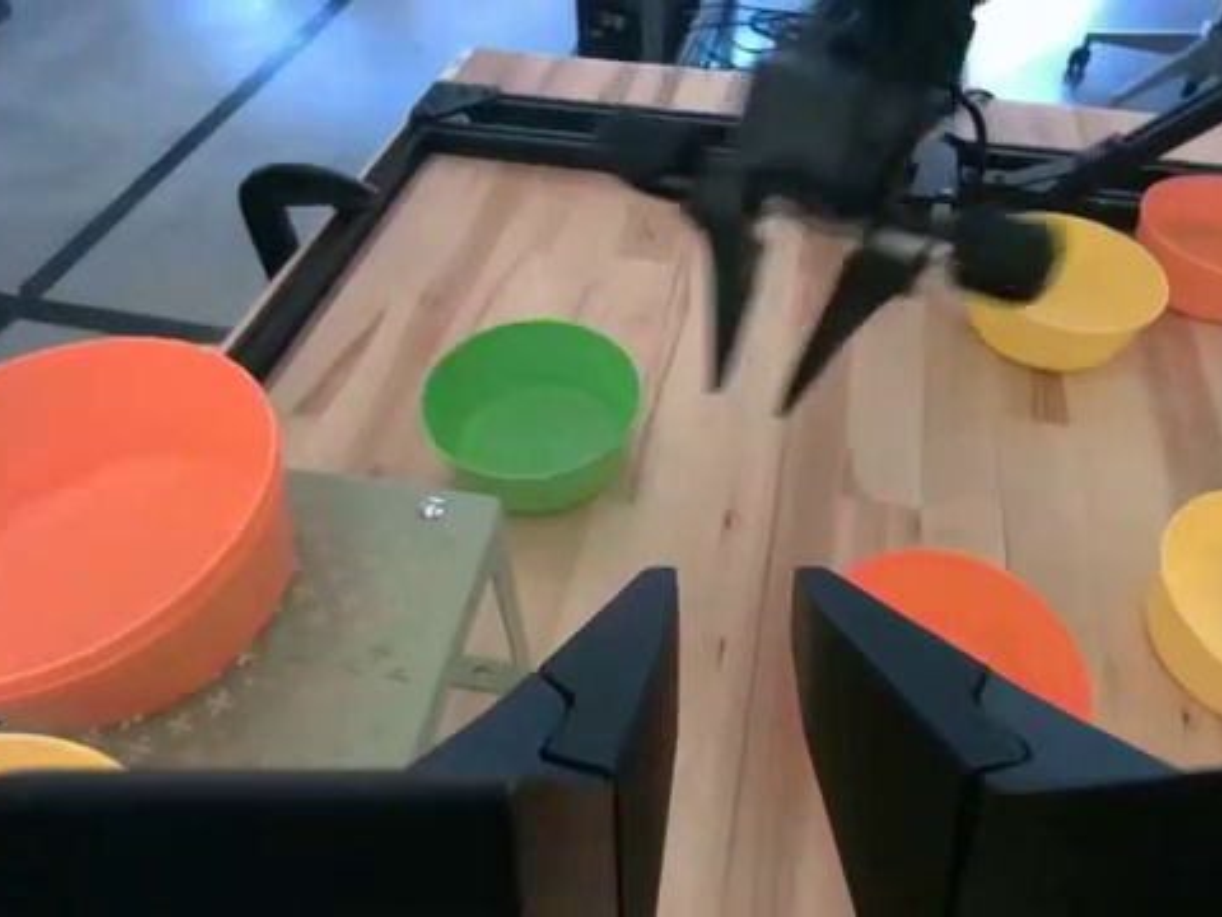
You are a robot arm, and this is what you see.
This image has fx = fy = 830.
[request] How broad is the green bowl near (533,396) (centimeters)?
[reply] 11.8 centimeters
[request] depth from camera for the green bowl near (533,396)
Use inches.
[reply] 20.0 inches
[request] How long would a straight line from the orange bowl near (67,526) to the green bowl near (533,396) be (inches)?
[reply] 11.1 inches
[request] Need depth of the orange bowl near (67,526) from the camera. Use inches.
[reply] 10.1 inches
